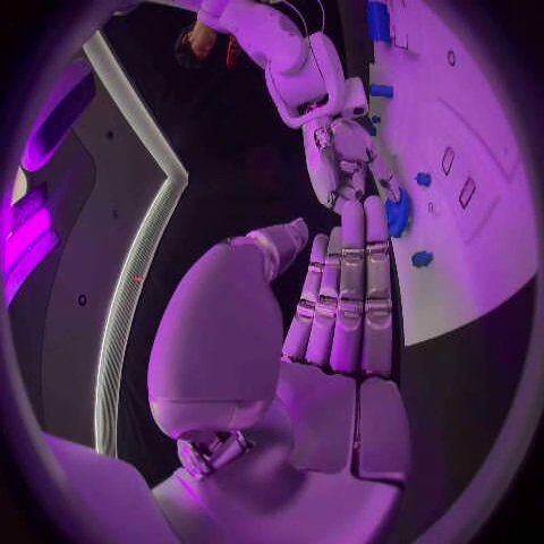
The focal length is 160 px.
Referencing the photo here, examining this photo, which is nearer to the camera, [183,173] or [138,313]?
[138,313]

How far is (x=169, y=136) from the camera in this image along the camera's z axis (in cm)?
134.1

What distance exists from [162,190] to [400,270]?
1.910 meters

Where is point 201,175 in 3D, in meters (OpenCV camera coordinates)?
(-0.785, -0.817, 1.416)

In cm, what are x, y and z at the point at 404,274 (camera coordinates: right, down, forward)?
(23.1, 0.5, 22.2)

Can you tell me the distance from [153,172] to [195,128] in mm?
606

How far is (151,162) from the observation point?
1229 mm

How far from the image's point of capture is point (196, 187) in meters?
1.336

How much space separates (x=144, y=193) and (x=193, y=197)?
22.10 inches

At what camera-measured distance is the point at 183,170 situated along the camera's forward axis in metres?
1.526

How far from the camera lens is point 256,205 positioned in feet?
3.062

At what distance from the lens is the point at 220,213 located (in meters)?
1.038

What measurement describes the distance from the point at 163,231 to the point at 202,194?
0.488 meters

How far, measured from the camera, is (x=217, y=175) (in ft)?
4.170

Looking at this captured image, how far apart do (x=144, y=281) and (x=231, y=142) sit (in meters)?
1.217

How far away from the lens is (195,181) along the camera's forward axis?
140.7 cm

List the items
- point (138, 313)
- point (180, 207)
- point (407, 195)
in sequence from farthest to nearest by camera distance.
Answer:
point (180, 207)
point (138, 313)
point (407, 195)

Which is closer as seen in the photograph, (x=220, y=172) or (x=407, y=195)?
(x=407, y=195)

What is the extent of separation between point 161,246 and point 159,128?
132.2 cm

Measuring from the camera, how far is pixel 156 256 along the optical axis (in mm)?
1143

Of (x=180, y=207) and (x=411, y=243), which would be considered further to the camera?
(x=180, y=207)

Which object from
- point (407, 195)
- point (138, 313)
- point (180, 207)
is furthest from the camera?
point (180, 207)

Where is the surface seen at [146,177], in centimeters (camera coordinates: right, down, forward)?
(-135.1, -79.2, 117.7)
